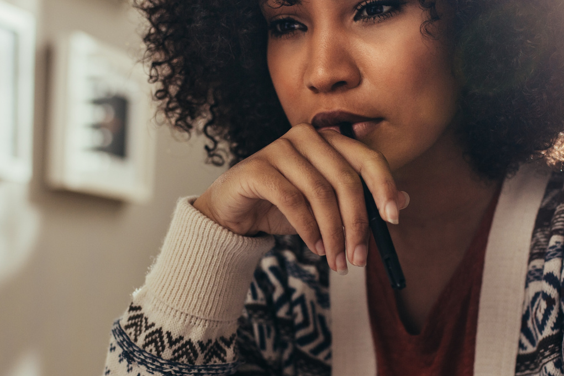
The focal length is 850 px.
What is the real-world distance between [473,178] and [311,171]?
0.28 metres

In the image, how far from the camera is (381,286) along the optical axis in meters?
0.93

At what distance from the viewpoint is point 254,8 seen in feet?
3.16

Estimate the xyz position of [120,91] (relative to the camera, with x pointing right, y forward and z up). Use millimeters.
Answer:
(-324, 1729, 192)

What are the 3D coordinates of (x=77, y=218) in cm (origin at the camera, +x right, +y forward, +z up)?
(-39, 162, -6)

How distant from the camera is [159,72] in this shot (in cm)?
114

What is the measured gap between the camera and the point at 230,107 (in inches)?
43.1

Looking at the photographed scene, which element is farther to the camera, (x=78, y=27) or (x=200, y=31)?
(x=78, y=27)

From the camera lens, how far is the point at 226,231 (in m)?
0.75

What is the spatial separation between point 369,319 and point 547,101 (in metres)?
0.29

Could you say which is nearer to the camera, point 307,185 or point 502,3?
point 307,185

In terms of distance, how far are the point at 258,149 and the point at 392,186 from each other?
0.40m

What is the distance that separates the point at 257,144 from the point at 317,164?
37cm

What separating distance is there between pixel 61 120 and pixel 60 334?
0.40m

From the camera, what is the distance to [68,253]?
5.23 feet

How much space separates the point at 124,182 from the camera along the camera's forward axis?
1.71 meters

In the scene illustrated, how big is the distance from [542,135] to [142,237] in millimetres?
1108

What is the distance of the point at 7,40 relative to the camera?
4.59 ft

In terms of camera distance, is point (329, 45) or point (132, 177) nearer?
point (329, 45)

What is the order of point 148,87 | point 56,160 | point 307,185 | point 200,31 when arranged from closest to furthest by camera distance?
1. point 307,185
2. point 200,31
3. point 56,160
4. point 148,87

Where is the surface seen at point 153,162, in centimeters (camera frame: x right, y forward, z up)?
(-29, 191, 6)

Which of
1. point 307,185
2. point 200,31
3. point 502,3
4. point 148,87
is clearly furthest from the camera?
point 148,87

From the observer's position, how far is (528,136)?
2.93 feet
